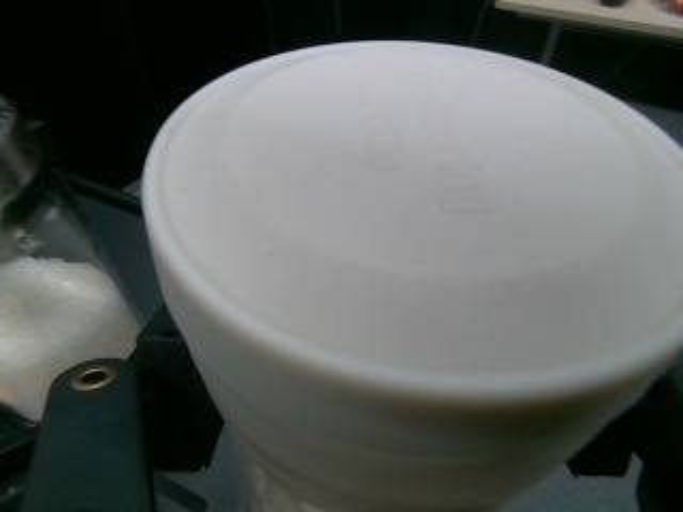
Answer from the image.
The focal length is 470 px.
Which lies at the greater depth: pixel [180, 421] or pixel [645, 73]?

Pixel [645, 73]

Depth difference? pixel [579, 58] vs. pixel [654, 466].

Around 160 cm

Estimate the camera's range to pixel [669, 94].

Around 162 cm

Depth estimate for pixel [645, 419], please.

Around 7 cm

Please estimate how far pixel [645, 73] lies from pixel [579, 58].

Around 22 cm

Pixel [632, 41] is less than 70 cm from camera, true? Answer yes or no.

No

